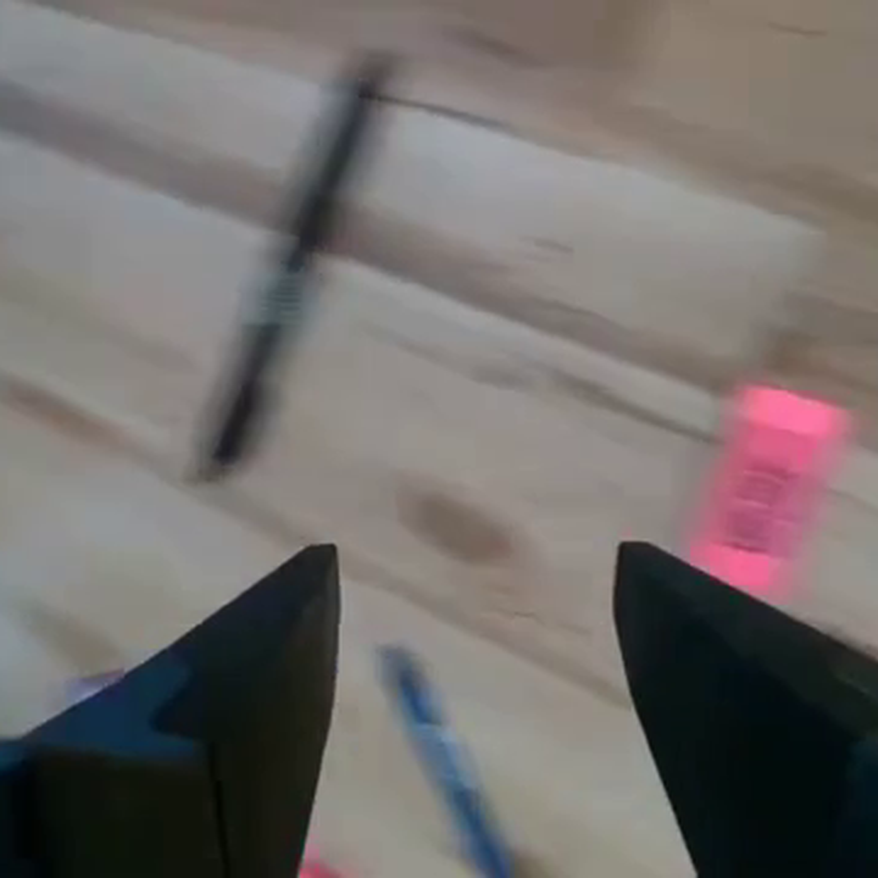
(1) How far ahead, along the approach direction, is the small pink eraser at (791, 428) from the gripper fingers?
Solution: Looks like 0.082 m.
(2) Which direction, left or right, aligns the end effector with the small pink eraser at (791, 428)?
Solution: It's right for the small pink eraser at (791, 428).
